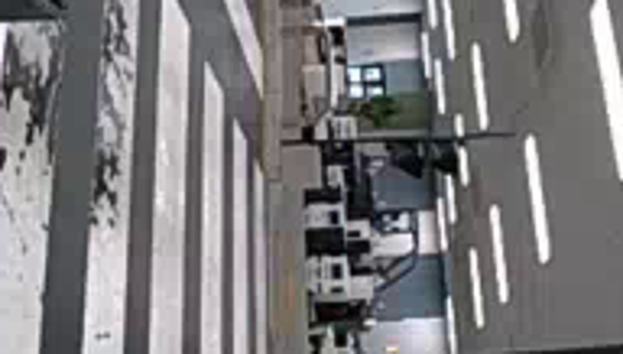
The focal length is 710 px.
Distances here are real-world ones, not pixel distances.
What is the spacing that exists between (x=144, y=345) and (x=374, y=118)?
5810 mm

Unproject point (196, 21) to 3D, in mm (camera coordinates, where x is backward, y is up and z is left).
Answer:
(-4529, 988, 731)

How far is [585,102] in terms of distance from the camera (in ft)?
17.173

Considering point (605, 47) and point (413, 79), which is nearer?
point (605, 47)

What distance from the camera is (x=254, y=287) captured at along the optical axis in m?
6.043

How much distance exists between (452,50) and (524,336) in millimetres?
3227

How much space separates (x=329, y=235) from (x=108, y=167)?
6.844 meters

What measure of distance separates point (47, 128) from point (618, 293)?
12.769 feet

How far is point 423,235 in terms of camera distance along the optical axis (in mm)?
9827

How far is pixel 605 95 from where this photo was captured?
4.803 metres

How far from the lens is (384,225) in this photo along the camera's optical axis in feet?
32.176

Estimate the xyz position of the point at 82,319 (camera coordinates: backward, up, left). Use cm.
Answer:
(-253.3, -51.7, 82.5)

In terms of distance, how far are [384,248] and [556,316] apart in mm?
3883

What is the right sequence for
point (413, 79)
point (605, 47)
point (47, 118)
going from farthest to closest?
point (413, 79) > point (605, 47) > point (47, 118)

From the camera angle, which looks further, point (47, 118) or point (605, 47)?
point (605, 47)

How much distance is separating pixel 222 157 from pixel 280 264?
96.92 inches

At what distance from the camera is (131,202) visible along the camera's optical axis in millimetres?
3106

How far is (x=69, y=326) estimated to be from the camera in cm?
242.9

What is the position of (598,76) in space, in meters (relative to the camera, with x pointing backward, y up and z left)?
(-4.944, 0.705, -2.019)

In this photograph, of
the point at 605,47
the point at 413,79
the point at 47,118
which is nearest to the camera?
the point at 47,118

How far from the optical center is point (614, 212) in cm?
470.7

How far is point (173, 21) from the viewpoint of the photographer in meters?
4.001
